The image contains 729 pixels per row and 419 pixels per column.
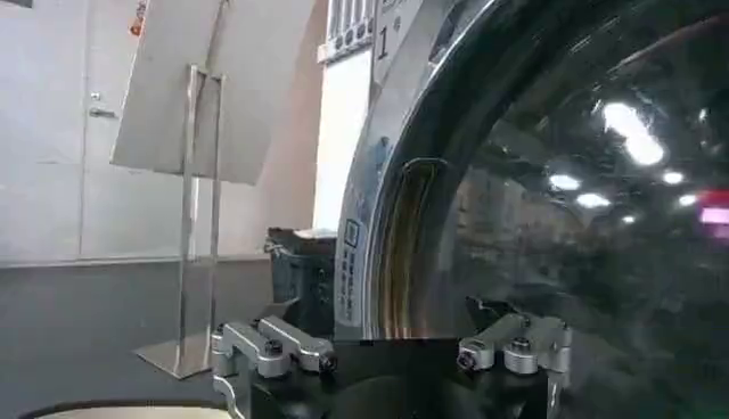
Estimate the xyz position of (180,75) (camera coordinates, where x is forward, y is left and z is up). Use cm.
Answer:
(127.6, 64.2, 48.1)

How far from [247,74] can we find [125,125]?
1.568 feet

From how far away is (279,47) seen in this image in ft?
4.938

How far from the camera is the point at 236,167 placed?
1582mm

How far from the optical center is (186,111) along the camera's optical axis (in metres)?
1.330

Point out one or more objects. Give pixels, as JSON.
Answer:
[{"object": "dark floor", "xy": [91, 319]}, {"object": "dryer door", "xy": [547, 194]}, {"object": "thin metal stand", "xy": [194, 171]}]

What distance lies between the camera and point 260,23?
140.8cm

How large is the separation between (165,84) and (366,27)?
108.0 centimetres

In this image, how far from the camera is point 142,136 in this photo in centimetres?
125.2

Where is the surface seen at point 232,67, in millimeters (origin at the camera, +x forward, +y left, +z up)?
(1406, 510, 559)

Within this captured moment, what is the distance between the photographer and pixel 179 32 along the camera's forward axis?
3.995 feet

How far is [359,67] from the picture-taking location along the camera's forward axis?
2.019 metres

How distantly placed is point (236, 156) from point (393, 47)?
1299 mm

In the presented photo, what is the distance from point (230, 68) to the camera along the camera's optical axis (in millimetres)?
1399
